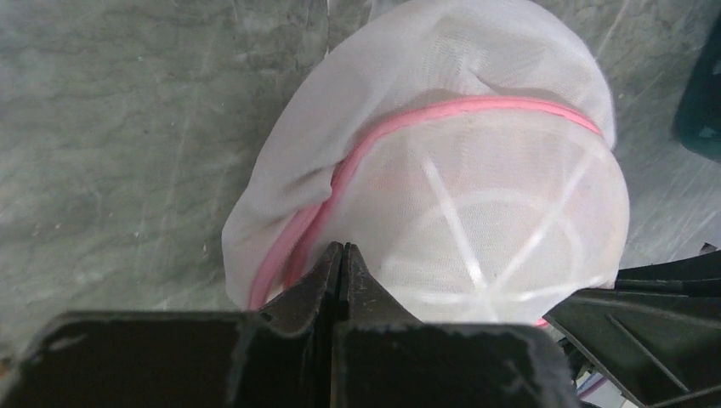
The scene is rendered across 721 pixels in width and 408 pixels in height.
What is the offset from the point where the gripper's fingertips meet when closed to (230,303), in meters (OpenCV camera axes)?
(-0.047, 0.023, 0.002)

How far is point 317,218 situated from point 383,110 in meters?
0.046

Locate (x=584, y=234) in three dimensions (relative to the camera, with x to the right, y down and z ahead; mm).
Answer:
(95, 12, 153)

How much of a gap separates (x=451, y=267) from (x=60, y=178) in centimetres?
13.2

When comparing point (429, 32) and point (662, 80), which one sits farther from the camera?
point (662, 80)

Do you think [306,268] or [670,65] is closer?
[306,268]

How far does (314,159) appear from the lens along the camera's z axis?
12.7 cm

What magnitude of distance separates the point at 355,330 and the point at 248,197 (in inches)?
4.10

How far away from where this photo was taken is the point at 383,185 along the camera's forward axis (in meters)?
0.137

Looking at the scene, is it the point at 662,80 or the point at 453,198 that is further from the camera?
the point at 662,80

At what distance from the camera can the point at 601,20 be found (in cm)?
19.3

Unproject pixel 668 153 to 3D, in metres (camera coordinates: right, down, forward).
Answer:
(0.267, -0.046, 0.314)

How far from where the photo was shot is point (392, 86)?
0.418 ft

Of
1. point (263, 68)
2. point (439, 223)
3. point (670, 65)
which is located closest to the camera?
point (263, 68)

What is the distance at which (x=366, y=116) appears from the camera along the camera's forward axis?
0.423ft

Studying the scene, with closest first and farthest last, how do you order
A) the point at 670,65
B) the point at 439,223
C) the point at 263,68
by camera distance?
the point at 263,68 → the point at 439,223 → the point at 670,65

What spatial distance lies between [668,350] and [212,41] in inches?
9.25

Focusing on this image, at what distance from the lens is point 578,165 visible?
143 millimetres

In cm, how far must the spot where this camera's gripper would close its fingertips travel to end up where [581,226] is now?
9.9

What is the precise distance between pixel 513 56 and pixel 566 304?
126 millimetres

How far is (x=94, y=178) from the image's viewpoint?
0.354ft

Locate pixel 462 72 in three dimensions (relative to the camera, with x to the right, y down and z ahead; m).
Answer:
(0.037, -0.048, 0.130)

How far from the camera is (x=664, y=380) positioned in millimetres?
178

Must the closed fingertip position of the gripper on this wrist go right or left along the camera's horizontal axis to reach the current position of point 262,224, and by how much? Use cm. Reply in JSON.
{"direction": "left", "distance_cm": 2.9}

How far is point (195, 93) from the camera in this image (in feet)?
0.367

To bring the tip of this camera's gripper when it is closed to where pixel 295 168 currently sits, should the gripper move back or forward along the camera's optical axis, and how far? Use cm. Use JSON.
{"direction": "back", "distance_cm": 2.3}

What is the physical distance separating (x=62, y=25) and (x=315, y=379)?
104mm
